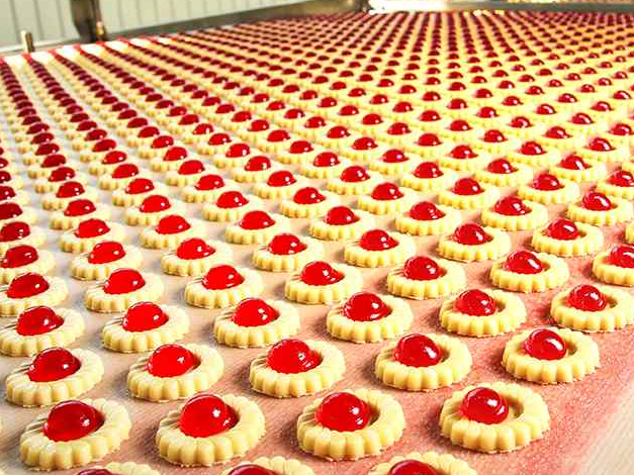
1. Tell me the actual length of the jam-filled cookie at pixel (494, 416). Tell me briefly.
The longest measurement of the jam-filled cookie at pixel (494, 416) is around 54mm.
